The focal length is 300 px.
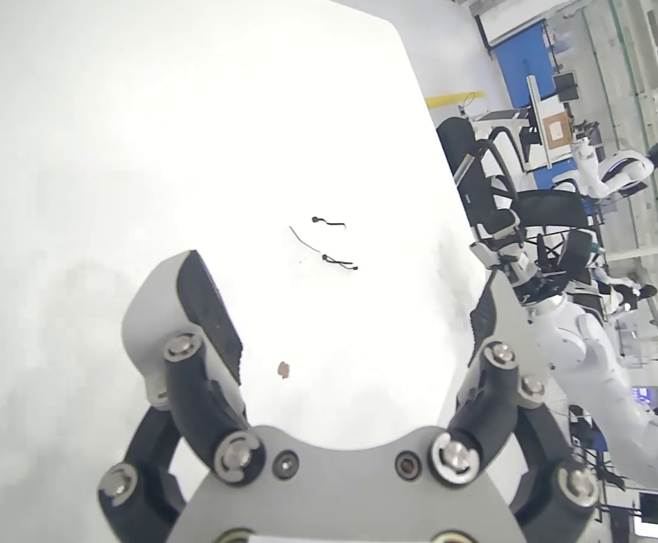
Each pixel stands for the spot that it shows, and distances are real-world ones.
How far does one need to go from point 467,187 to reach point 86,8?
1204mm

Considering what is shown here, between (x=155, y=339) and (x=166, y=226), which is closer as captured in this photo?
(x=155, y=339)

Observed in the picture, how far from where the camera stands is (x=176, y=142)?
0.202m

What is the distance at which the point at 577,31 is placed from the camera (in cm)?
364.0

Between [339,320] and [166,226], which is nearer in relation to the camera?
[166,226]

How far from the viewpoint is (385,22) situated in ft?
1.621

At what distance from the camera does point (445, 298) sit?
0.495 m

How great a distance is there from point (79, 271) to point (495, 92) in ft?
18.487

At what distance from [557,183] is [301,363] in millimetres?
2845

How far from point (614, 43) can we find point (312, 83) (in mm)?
6061

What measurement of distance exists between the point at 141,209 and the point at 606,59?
20.655 feet

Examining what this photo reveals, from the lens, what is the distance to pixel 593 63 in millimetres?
3763

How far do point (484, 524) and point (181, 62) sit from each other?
0.943ft

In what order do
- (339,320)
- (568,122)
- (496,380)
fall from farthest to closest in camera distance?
(568,122) → (339,320) → (496,380)

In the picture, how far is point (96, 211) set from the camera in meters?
0.165

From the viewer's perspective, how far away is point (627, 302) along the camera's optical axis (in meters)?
3.238

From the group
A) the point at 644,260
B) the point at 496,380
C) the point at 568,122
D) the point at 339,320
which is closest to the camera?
the point at 496,380

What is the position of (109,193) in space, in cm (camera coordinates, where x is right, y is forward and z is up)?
(-12.7, 17.0, 4.5)

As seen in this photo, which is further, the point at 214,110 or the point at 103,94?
the point at 214,110

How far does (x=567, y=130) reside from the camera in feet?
6.372

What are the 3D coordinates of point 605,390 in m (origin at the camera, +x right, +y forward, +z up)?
(0.462, 0.447, -0.203)

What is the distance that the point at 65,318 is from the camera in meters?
0.150

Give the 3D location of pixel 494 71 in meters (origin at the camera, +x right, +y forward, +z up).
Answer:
(2.705, 4.386, 3.287)
